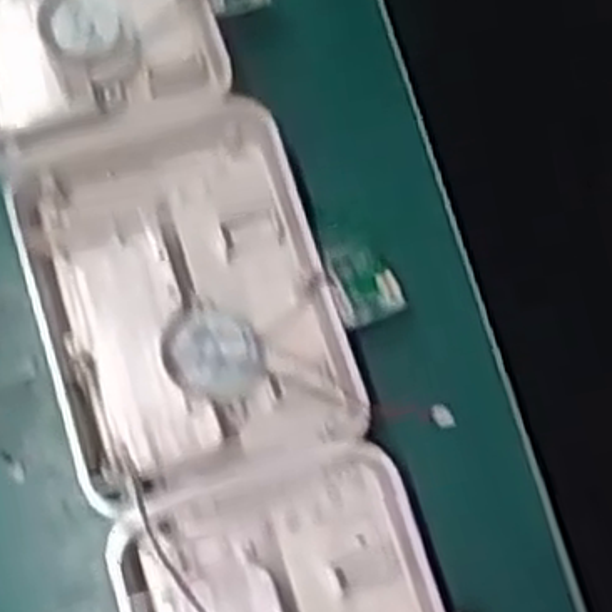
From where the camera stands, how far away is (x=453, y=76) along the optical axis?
52.5 centimetres

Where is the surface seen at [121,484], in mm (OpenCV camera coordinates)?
(-61, 58, 397)

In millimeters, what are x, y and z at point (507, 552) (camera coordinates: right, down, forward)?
(79, 95, 470)

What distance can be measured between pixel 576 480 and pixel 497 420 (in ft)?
0.185

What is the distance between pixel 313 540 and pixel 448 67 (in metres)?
0.220

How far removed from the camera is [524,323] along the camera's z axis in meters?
0.534

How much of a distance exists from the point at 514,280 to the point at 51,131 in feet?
0.733

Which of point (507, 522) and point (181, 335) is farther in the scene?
point (507, 522)

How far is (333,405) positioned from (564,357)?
0.504 ft

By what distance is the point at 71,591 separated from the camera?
0.427 m

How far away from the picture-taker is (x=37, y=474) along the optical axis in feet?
1.410

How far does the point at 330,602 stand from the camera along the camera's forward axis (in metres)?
0.429

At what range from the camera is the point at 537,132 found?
524 mm

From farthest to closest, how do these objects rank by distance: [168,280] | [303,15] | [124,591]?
[303,15]
[168,280]
[124,591]

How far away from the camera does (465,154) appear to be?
1.733 feet

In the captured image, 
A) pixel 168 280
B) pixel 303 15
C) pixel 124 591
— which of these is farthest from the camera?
pixel 303 15

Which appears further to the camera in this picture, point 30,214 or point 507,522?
point 507,522

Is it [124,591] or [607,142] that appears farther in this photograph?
[607,142]

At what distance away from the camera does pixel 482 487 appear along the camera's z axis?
0.488m

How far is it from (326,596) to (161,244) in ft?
0.463

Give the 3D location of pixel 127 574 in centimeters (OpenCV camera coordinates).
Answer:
(-5.7, 8.6, 39.2)

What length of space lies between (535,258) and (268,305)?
0.149 m

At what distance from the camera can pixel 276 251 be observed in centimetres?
44.9
